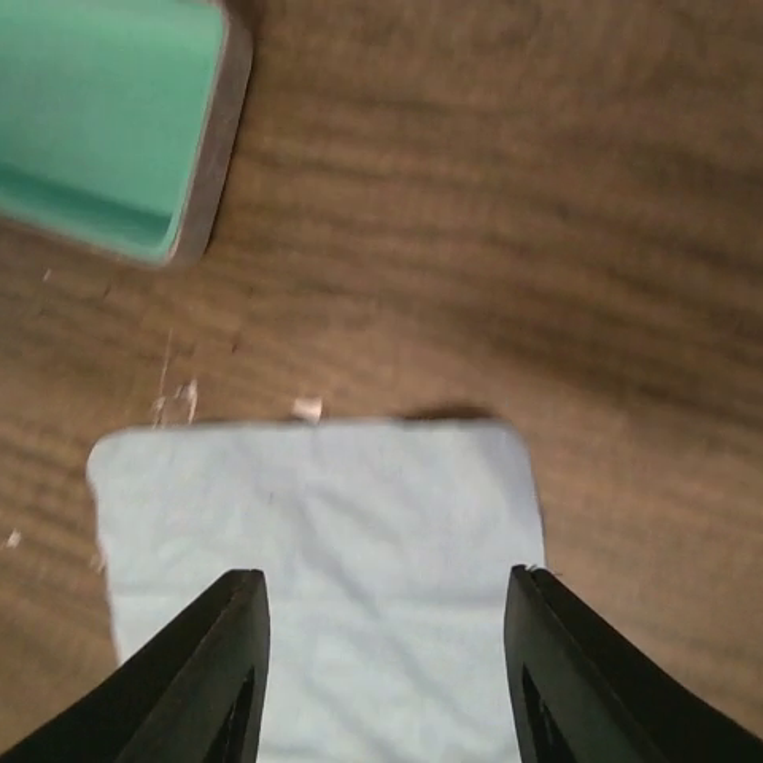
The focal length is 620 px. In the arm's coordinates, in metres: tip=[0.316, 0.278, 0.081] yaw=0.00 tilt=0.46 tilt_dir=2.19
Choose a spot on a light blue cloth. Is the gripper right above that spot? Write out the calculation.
Light blue cloth: at (387, 531)
Going straight down, the gripper lands at: (456, 498)
Offset right in the picture ≈ -0.018 m
Offset up in the picture ≈ -0.011 m
Picture right, in the arm's axes = (cos(yaw), sin(yaw)) = (cos(0.00), sin(0.00)) = (1.000, 0.000)
Picture up, in the arm's axes = (-sin(yaw), cos(yaw)) = (0.000, 1.000)
Move = offset right × picture right + offset up × picture up = -0.018 × (1.000, 0.000) + (-0.011) × (0.000, 1.000) = (-0.018, -0.011) m
Goal = tip + move = (0.316, 0.278) + (-0.018, -0.011) = (0.298, 0.267) m
Distance to move = √((-0.018)² + (-0.011)²) = 0.021 m
Lined up (within 0.02 m)? 0.021 ≥ 0.02, so no
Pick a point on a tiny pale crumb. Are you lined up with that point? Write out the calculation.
Tiny pale crumb: at (305, 406)
Going straight down, the gripper lands at: (456, 498)
Offset right in the picture ≈ -0.041 m
Offset up in the picture ≈ 0.022 m
Picture right, in the arm's axes = (cos(yaw), sin(yaw)) = (cos(0.00), sin(0.00)) = (1.000, 0.000)
Picture up, in the arm's axes = (-sin(yaw), cos(yaw)) = (0.000, 1.000)
Move = offset right × picture right + offset up × picture up = -0.041 × (1.000, 0.000) + 0.022 × (0.000, 1.000) = (-0.041, 0.022) m
Goal = tip + move = (0.316, 0.278) + (-0.041, 0.022) = (0.275, 0.300) m
Distance to move = √((-0.041)² + 0.022²) = 0.047 m
Lined up (within 0.02 m)? 0.047 ≥ 0.02, so no
